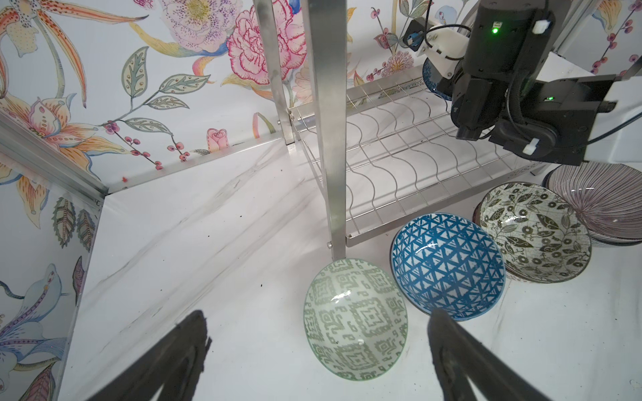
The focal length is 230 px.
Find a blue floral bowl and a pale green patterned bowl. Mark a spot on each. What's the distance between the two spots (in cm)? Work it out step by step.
Blue floral bowl: pixel (446, 262), depth ≈ 30.6 cm
Pale green patterned bowl: pixel (355, 316), depth ≈ 30.1 cm
Difference across the image ≈ 14.1 cm
Depth difference = 30.6 - 30.1 = 0.5 cm
Distance = √(difference across the image² + depth difference²) = √(14.1² + 0.5²) = 14.1 cm
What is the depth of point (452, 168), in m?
0.378
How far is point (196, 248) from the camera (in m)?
0.384
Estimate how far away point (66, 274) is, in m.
0.401
